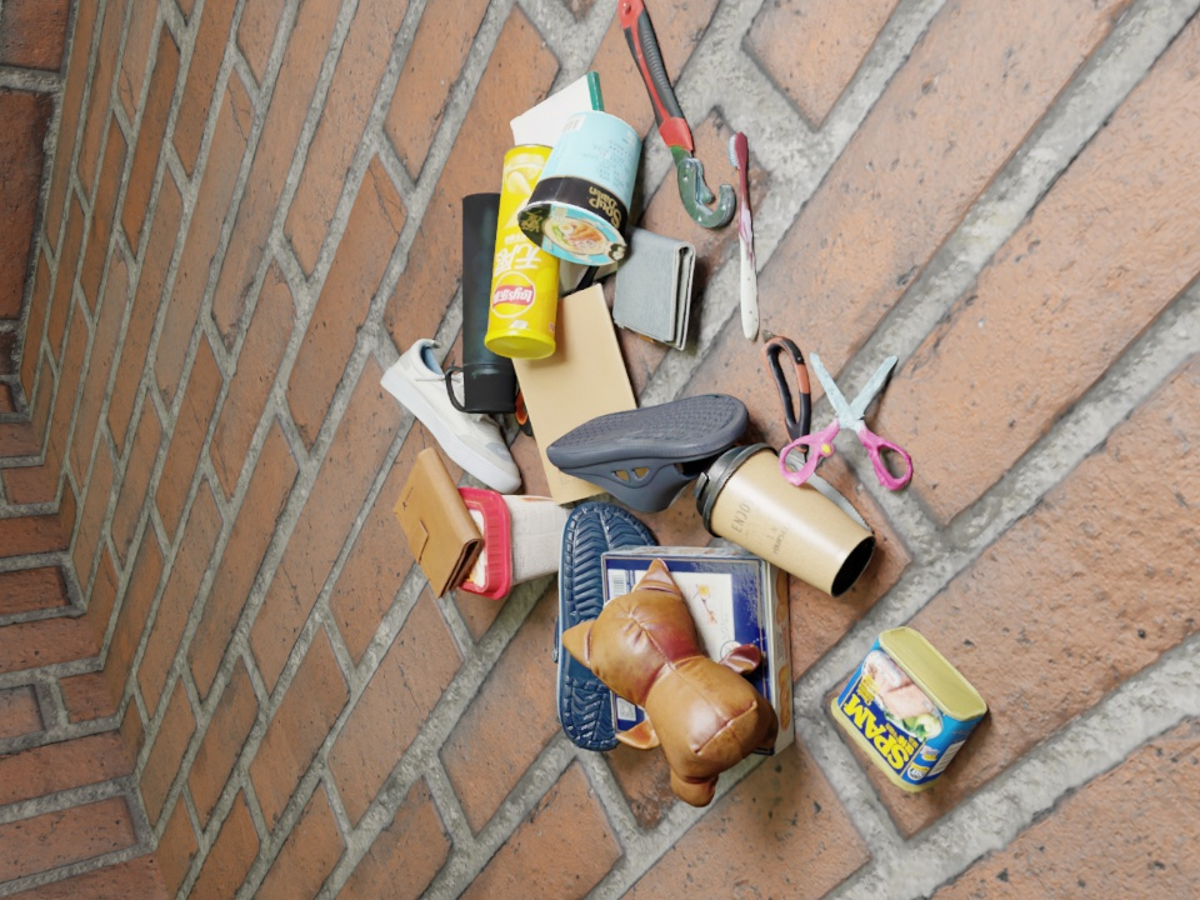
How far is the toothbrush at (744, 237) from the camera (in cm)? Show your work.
Edge pixels: (736, 132), (751, 340)
Physical size across the line of sight ≈ 19.0 cm
Apparent size = √((751 - 736)² + (340 - 132)²) = 209 px
Focal length ≈ 1150 px
Distance from the camera = focal length × physical size / apparent size = 1150 × 19.0 / 209 = 104.5 cm
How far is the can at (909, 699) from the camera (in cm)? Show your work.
Edge pixels: (862, 661), (957, 754)
Physical size across the line of sight ≈ 10.6 cm
Apparent size = √((957 - 862)² + (754 - 661)²) = 133 px
Distance from the camera = focal length × physical size / apparent size = 1150 × 10.6 / 133 = 91.7 cm
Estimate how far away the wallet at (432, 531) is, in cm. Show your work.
Edge pixels: (409, 473), (465, 578)
Physical size across the line of sight ≈ 12.8 cm
Apparent size = √((465 - 409)² + (578 - 473)²) = 119 px
Distance from the camera = focal length × physical size / apparent size = 1150 × 12.8 / 119 = 123.7 cm
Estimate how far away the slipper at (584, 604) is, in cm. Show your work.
Edge pixels: (617, 504), (571, 741)
Physical size across the line of sight ≈ 24.9 cm
Apparent size = √((617 - 571)² + (741 - 504)²) = 241 px
Distance from the camera = focal length × physical size / apparent size = 1150 × 24.9 / 241 = 118.8 cm
